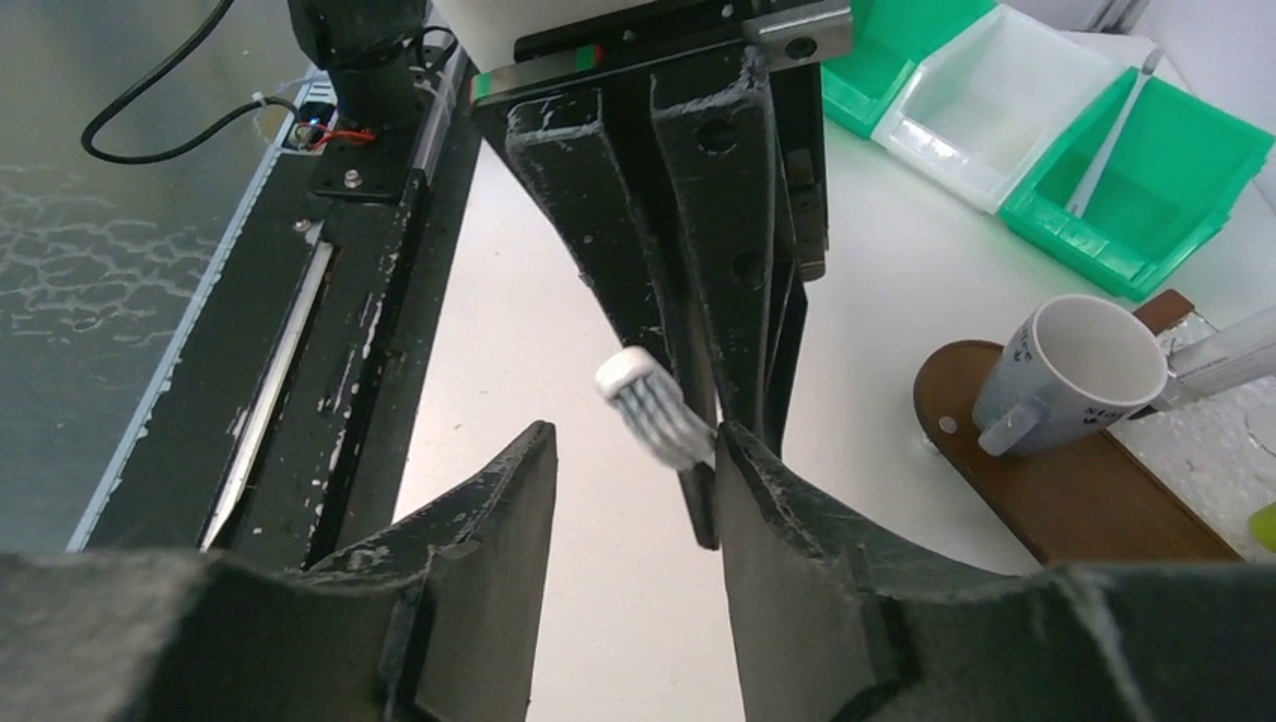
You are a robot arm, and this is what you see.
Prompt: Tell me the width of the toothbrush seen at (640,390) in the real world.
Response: 1.0 centimetres.

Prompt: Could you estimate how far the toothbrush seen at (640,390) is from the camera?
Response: 10.2 centimetres.

